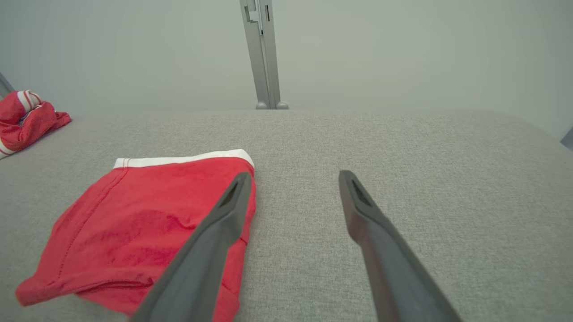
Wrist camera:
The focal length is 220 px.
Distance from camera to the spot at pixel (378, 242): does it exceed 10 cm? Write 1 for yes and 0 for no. 0
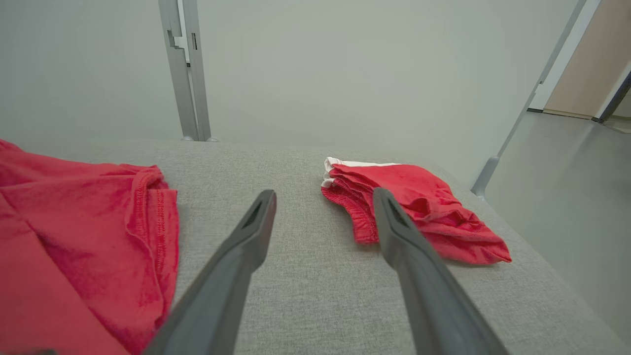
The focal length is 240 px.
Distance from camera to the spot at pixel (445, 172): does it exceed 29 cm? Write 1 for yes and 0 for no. 1
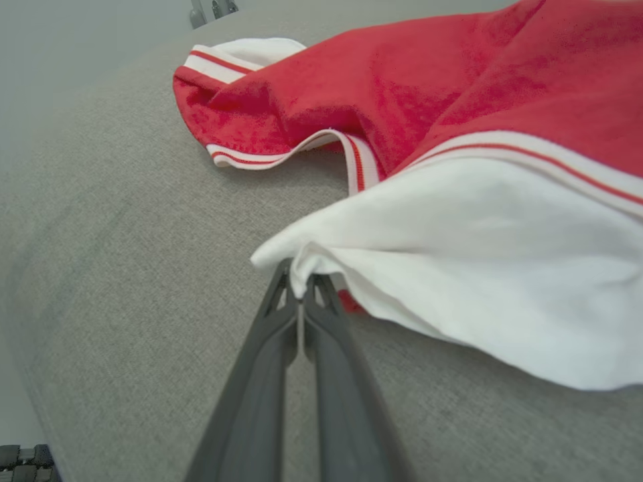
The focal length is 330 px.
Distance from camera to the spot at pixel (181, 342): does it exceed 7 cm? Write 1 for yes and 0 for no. 1
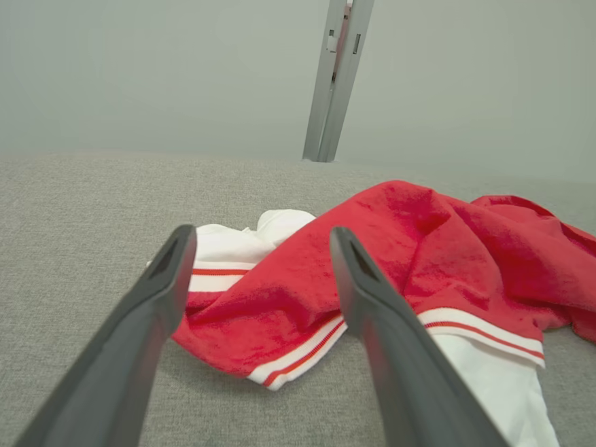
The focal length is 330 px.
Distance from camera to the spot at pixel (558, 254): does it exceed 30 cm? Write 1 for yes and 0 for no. 0
